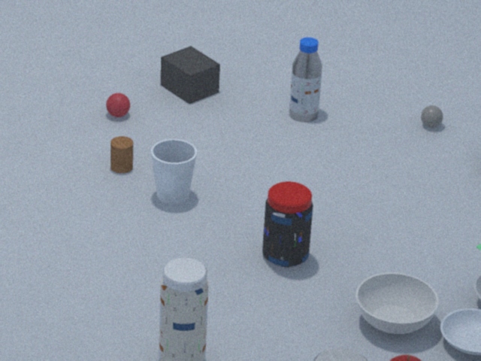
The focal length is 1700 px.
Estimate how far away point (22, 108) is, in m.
2.78
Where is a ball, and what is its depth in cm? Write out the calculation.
Position in the image: (118, 104)
Edge pixels: (107, 99), (128, 110)
Size in the image = √((128 − 107)² + (110 − 99)²) = 24 px
Real size ≈ 3.9 cm
Depth = focal length × real size ÷ size in the image = 1700 × 3.9 ÷ 24 = 276.2 cm
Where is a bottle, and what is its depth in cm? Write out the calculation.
Position in the image: (306, 82)
Edge pixels: (303, 122), (309, 37)
Size in the image = √((309 − 303)² + (122 − 37)²) = 85 px
Real size ≈ 14.3 cm
Depth = focal length × real size ÷ size in the image = 1700 × 14.3 ÷ 85 = 286.0 cm
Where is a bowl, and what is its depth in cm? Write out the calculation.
Position in the image: (396, 302)
Edge pixels: (356, 303), (438, 303)
Size in the image = 438 − 356 = 82 px
Real size ≈ 11.5 cm
Depth = focal length × real size ÷ size in the image = 1700 × 11.5 ÷ 82 = 238.4 cm
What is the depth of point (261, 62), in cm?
294.1
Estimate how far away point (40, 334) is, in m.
2.30
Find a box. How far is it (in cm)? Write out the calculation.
Position in the image: (190, 74)
Edge pixels: (163, 56), (217, 93)
Size in the image = √((217 − 163)² + (93 − 56)²) = 65 px
Real size ≈ 10.9 cm
Depth = focal length × real size ÷ size in the image = 1700 × 10.9 ÷ 65 = 285.1 cm
